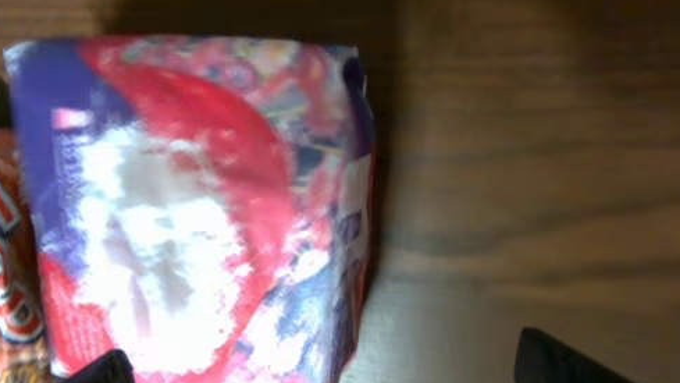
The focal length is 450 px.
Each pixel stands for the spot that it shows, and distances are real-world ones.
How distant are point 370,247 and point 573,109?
3.61 inches

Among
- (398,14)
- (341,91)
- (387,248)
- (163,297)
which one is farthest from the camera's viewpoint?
(387,248)

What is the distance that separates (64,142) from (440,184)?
5.30 inches

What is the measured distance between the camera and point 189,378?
15.4cm

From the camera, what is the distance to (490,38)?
0.167 metres

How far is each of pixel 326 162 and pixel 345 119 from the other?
0.013 m

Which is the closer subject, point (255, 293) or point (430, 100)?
point (255, 293)

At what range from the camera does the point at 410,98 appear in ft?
0.578

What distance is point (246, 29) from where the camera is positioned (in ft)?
0.590

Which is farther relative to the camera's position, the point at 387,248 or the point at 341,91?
the point at 387,248

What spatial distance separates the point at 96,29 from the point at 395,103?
5.19 inches

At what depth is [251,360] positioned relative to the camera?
150 millimetres

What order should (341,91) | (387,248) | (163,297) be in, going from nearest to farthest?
1. (341,91)
2. (163,297)
3. (387,248)

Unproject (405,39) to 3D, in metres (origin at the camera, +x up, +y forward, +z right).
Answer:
(0.056, 0.171, 0.024)

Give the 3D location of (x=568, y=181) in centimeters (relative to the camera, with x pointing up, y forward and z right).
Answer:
(0.3, 17.4, 8.5)

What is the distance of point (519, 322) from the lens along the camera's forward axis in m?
0.190

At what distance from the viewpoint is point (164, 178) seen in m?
0.135

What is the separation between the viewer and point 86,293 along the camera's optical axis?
0.494 feet

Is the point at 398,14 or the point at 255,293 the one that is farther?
the point at 398,14

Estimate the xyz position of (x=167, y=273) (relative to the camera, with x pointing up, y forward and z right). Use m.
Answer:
(-0.027, 0.144, -0.057)

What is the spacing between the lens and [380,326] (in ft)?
0.662

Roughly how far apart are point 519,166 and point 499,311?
0.061m

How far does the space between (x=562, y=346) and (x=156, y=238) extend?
0.116 meters
